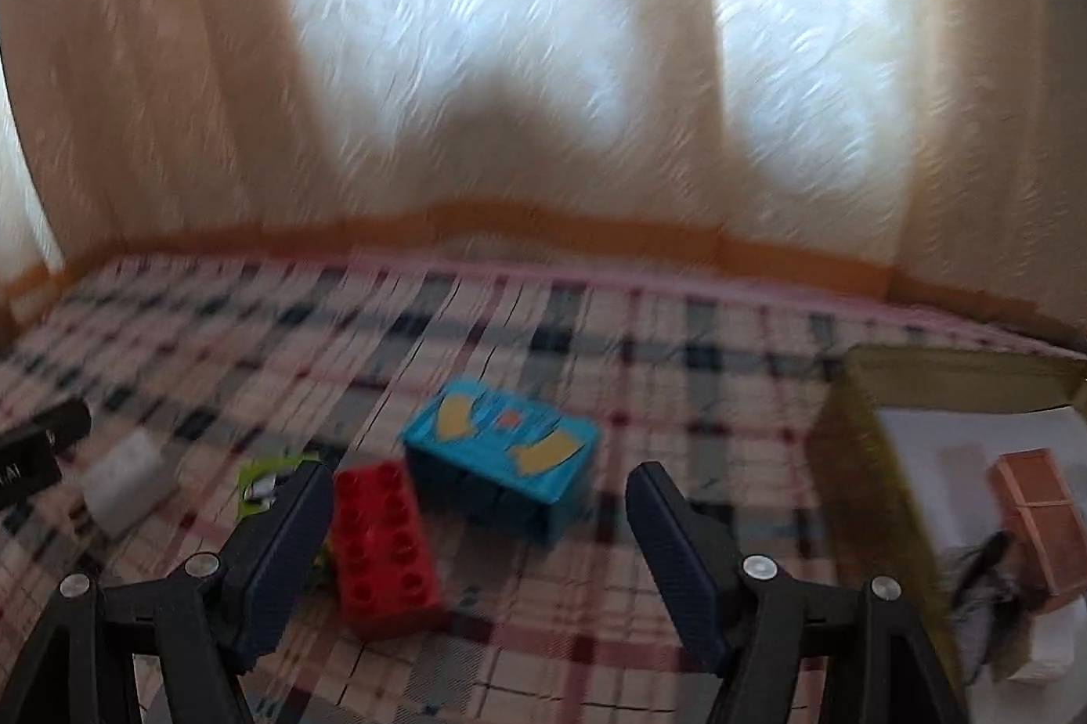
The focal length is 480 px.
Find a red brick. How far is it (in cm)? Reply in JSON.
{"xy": [386, 552], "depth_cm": 13.9}
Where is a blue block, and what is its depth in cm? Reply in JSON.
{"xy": [503, 459], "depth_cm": 15.5}
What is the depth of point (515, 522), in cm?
15.6
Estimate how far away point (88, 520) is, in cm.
16.4
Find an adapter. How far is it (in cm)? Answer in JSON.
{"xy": [124, 478], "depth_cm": 16.1}
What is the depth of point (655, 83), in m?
0.23
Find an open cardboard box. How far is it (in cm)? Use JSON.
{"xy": [864, 474], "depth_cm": 13.4}
